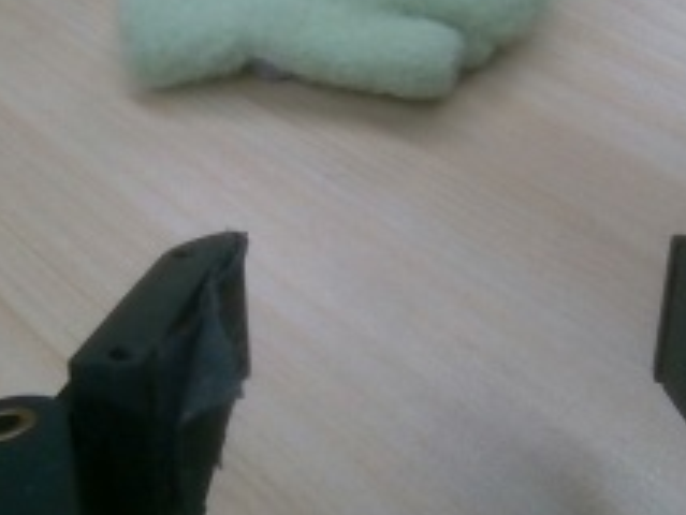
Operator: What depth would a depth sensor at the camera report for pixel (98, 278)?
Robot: 163 millimeters.
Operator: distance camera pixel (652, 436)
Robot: 129 millimeters.
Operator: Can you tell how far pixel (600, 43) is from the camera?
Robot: 182 millimeters.
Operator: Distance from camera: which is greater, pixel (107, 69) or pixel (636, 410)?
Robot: Pixel (107, 69).
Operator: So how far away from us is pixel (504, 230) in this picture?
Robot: 157 millimeters.
